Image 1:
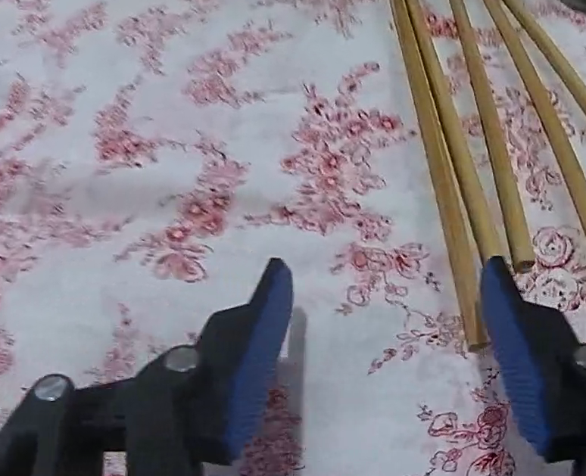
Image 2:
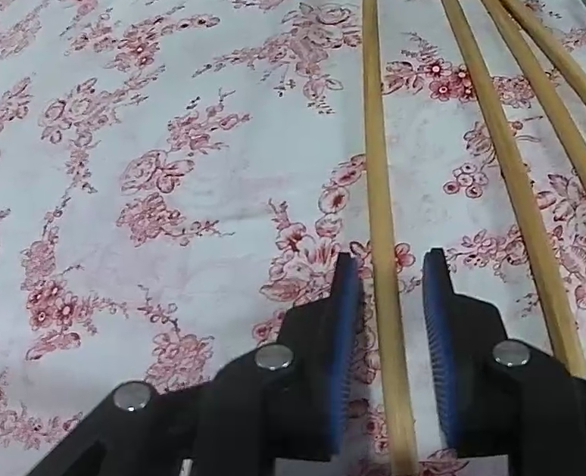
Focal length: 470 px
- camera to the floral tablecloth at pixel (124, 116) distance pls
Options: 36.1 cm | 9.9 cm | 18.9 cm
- 18.9 cm
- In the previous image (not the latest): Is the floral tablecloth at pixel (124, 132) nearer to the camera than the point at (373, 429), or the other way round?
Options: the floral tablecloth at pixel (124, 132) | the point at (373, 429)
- the point at (373, 429)
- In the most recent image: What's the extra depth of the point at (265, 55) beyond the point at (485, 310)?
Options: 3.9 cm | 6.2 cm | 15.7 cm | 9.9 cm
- 9.9 cm
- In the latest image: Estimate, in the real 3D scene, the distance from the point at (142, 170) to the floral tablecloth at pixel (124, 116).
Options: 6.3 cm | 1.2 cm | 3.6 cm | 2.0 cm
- 3.6 cm
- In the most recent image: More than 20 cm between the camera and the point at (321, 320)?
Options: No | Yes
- No
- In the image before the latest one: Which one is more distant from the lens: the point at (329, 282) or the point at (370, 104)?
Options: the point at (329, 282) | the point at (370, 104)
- the point at (370, 104)
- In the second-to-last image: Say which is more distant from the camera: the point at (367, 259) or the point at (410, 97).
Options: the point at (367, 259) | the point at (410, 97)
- the point at (410, 97)
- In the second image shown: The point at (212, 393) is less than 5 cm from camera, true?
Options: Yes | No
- No
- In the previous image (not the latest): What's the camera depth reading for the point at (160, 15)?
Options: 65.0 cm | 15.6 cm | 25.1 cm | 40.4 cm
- 25.1 cm
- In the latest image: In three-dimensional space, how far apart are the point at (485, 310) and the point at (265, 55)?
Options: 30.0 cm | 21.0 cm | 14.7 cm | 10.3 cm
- 14.7 cm
